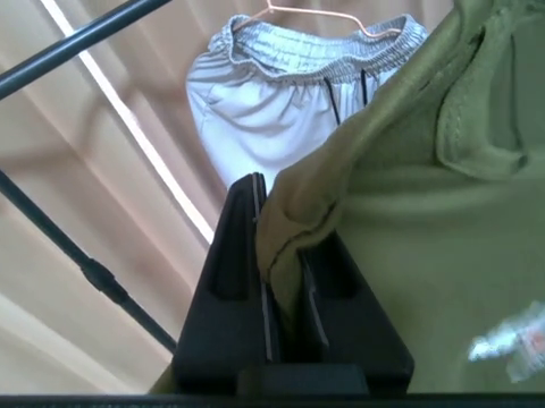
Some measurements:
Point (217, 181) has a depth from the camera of 30.8 inches.
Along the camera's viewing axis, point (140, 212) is 30.9 inches out.
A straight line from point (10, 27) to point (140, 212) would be 15.9 inches long.
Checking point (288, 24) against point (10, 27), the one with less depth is point (10, 27).
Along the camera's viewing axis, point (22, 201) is 18.1 inches out.
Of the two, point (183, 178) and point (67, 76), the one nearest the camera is point (67, 76).
